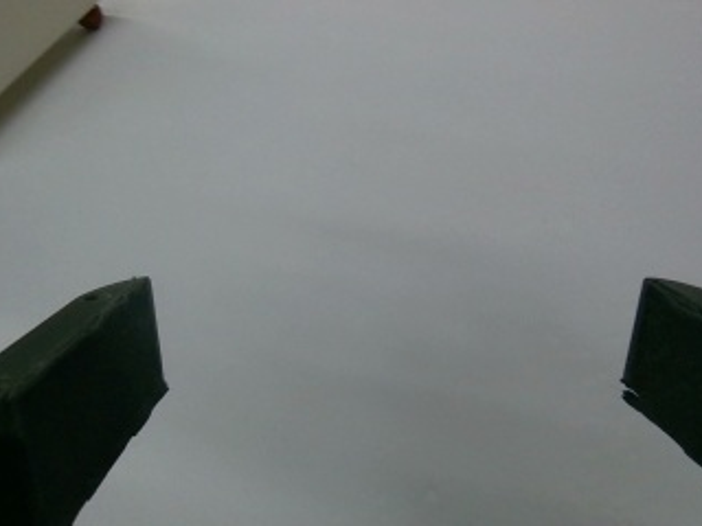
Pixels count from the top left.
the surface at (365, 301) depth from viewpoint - 18.4 cm
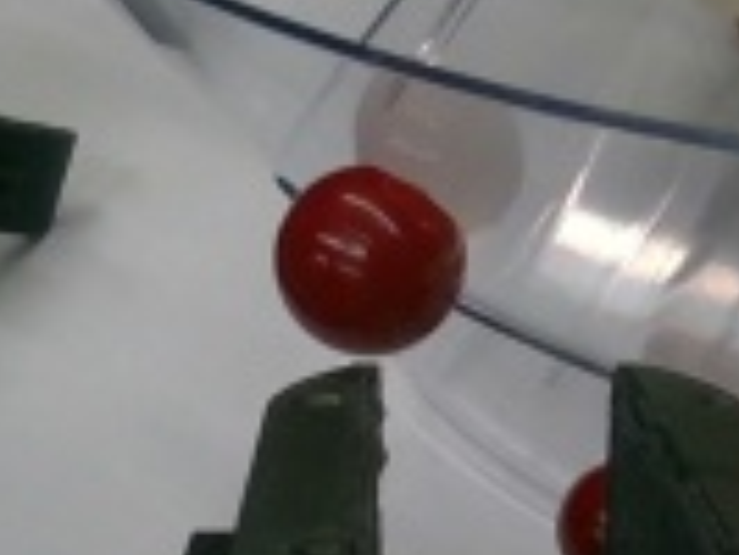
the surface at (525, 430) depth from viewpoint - 20.4 cm
